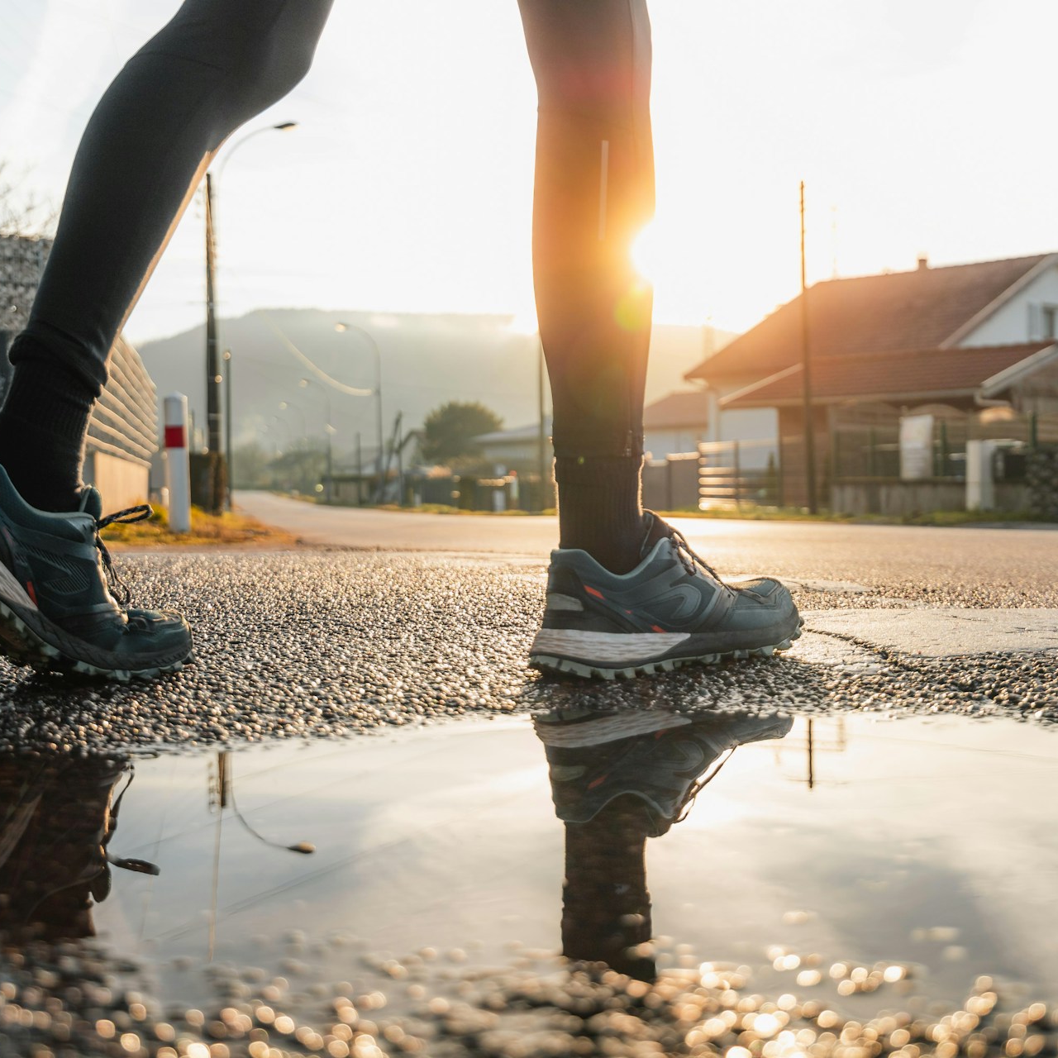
1. What is the true 3D distance from pixel (581, 52) to the running shoe at pixel (34, 578) in m? Round it. Just the number.
0.7
2. How far is pixel (561, 62) to the black sock at pixel (41, 433) in m? Round it. Just the number.
0.6
3. If I'm looking through this camera, how far away is the running shoe at pixel (34, 578) in m? Round it. Just the number.
1.7
4. How far does the black sock at pixel (41, 433) lie from the point of view of this shot in m? Round it. Just the number.
1.7
5. Check: pixel (598, 624) nearer than 1 m to camera?
no
6. If you measured straight from pixel (692, 610) to pixel (598, 624) with a ruler, what would you get in m? Round it. Just the number.
0.1
7. Please report the distance between the lens and pixel (561, 62). In m, please. Round it. Just the number.
1.8
8. What depth would a depth sensor at the camera report for pixel (692, 610) in m? Round it. Just the number.
1.7
